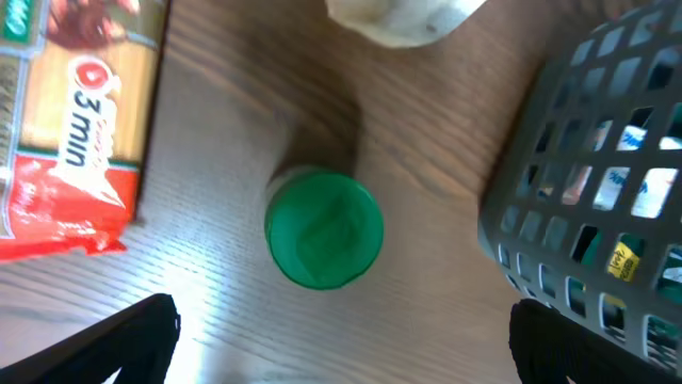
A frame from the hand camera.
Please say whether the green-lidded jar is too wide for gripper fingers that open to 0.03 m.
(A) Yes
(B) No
(A) Yes

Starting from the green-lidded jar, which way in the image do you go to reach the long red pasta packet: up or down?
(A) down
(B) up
(B) up

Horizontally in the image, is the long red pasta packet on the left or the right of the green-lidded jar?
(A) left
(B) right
(A) left

